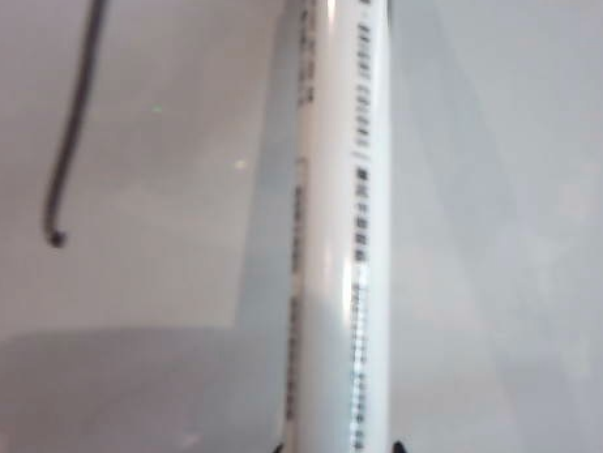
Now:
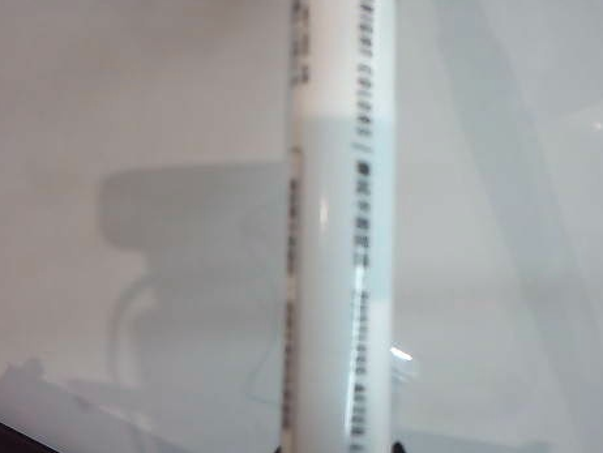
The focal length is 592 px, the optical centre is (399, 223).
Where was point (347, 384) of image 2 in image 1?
moved
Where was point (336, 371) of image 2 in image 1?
moved
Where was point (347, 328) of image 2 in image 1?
moved
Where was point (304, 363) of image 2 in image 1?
moved
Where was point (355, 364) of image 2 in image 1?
moved
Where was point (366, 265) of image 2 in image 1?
moved
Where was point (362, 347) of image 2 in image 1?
moved
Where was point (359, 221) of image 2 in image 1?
moved
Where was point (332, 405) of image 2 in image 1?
moved
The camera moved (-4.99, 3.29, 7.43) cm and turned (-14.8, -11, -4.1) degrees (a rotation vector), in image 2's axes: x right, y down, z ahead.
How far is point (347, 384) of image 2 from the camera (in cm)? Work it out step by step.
In image 1: it moved, so can't triangulate
Depth by eye ≈ 7.7 cm
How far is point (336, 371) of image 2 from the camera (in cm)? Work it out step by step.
In image 1: it moved, so can't triangulate
Depth by eye ≈ 7.7 cm
